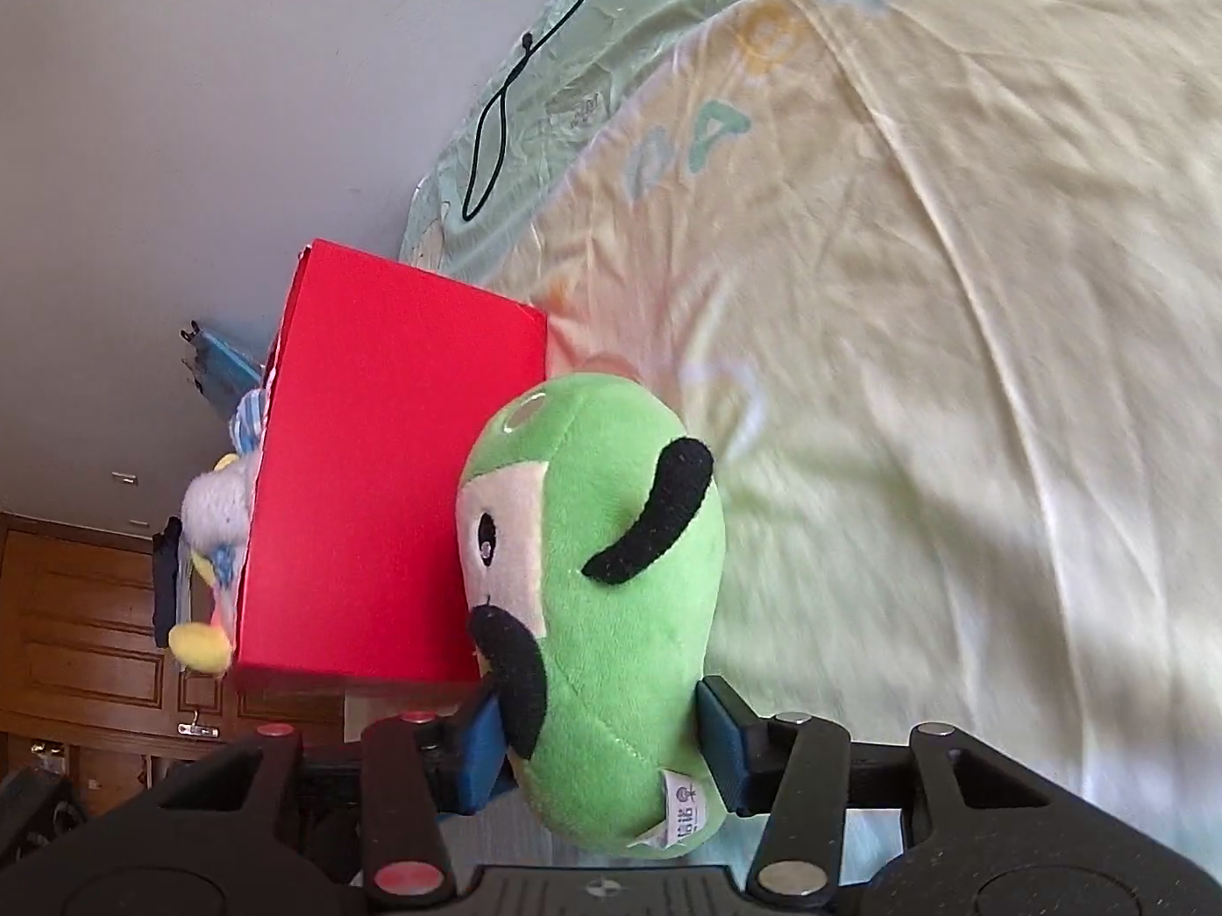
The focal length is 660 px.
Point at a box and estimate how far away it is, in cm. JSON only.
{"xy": [395, 486], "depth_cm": 25.7}
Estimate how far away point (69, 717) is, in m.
1.904
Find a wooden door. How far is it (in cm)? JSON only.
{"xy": [80, 644], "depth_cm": 200.4}
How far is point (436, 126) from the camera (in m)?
0.606
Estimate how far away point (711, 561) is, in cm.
13.8
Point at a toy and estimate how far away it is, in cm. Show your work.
Position in the image: (606, 609)
Endpoints: (469, 617), (713, 616)
Apparent span = sqrt((713 - 469)**2 + (617 - 616)**2) = 244 px
Actual span ~ 5.0 cm
Depth = focal length * actual span / apparent span = 660 * 5.0 / 244 = 13.5 cm
